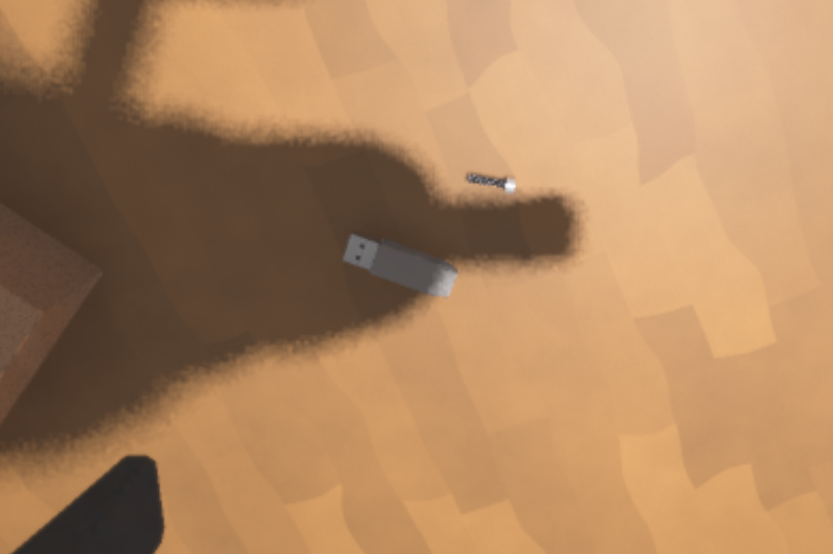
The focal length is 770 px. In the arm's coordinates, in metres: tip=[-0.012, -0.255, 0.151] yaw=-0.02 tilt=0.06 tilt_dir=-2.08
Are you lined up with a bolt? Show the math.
Bolt: pixel (495, 182)
Where the gripper would land: (511, 181)
Gap right in the image ~ -0.006 m
Gap up in the image ~ 0.000 m
Image right, in the arm's axes = (cos(yaw), sin(yaw)) = (cos(-0.02), sin(-0.02)) = (1.000, -0.020)
Image up, in the arm's axes = (-sin(yaw), cos(yaw)) = (0.020, 1.000)
Move = gap right * image right + gap up * image up = -0.006 * (1.000, -0.020) + 0.000 * (0.020, 1.000) = (-0.006, 0.000) m
New position = tip + move = (-0.012, -0.255) + (-0.006, 0.000) = (-0.018, -0.255) m
Distance to move = sqrt((-0.006)**2 + 0.000**2) = 0.006 m
Lined up (within 0.02 m)? 0.006 < 0.02, so yes
